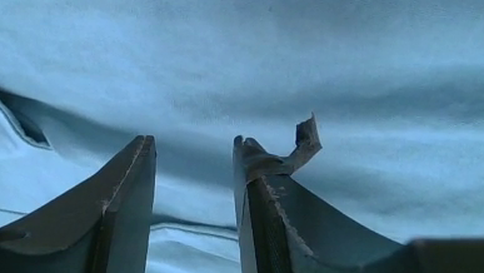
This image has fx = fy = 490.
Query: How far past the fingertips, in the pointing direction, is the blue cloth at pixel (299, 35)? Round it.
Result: That'd be 0.05 m.
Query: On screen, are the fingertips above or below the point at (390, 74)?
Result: In the image, the fingertips are below the point at (390, 74).
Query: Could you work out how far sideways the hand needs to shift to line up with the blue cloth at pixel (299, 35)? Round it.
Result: 0.04 m right, more or less.
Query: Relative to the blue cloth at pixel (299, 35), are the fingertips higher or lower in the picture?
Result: The fingertips are lower in the picture.
